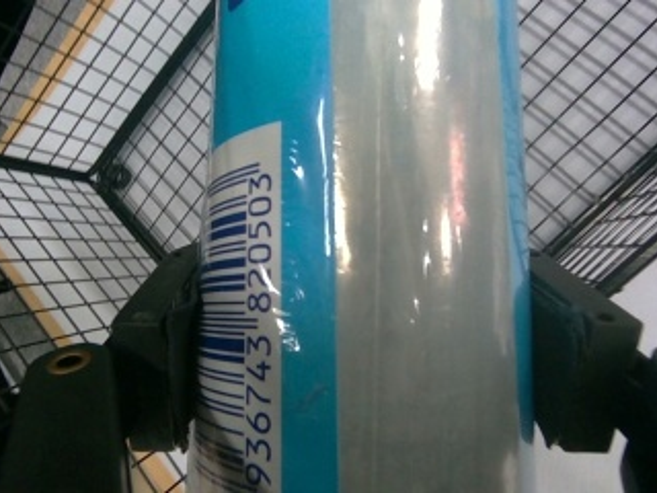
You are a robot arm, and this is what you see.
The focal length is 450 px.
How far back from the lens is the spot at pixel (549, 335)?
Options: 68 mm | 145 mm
68 mm
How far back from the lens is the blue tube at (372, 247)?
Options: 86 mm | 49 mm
49 mm
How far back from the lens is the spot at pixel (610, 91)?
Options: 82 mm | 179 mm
179 mm
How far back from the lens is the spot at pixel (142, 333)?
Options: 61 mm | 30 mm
61 mm
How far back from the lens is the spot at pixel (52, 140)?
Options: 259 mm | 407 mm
259 mm
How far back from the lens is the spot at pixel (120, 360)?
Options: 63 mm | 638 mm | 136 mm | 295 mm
63 mm
